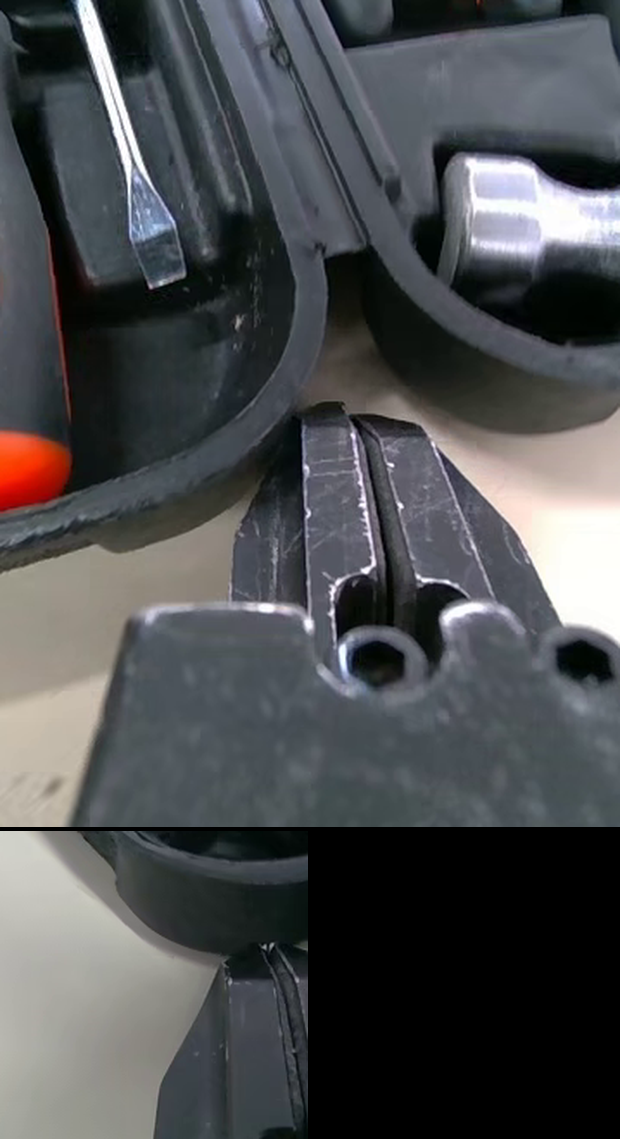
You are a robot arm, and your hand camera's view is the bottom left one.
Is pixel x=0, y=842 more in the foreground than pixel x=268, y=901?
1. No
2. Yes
1
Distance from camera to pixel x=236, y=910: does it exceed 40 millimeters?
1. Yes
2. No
1
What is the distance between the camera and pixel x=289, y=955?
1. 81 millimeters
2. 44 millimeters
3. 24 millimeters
1
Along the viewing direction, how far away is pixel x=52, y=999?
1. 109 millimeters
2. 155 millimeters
1
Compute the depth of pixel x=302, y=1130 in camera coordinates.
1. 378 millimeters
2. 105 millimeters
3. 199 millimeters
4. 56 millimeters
4
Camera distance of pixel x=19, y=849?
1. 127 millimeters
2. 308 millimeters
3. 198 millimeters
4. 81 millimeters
1
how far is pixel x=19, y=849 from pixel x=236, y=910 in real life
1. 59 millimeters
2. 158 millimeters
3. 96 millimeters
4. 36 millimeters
1
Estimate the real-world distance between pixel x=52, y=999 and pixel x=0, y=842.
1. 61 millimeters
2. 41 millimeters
2
